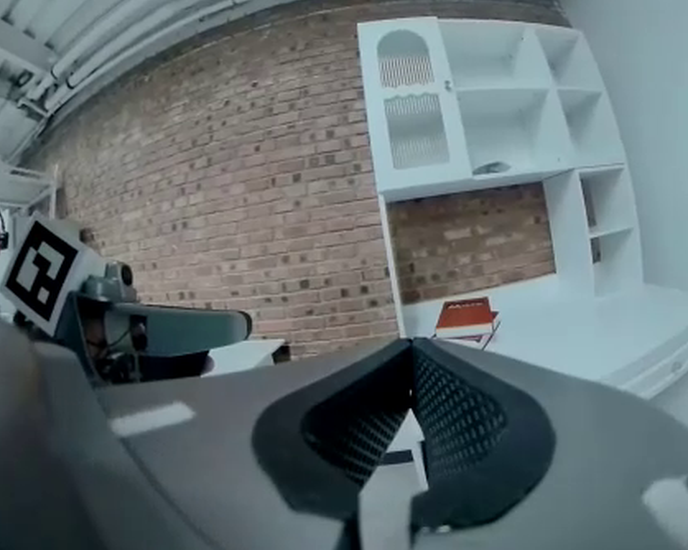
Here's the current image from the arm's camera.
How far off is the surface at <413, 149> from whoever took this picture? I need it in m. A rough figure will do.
About 0.66 m.

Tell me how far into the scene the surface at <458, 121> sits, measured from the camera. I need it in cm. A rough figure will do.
60 cm or so.

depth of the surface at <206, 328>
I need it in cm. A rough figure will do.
It's 19 cm away.

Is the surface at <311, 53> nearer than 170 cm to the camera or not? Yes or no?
Yes

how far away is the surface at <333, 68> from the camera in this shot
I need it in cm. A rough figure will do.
Depth: 94 cm.

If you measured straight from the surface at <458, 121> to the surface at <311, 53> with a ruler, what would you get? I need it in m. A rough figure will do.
I'd say 0.88 m.

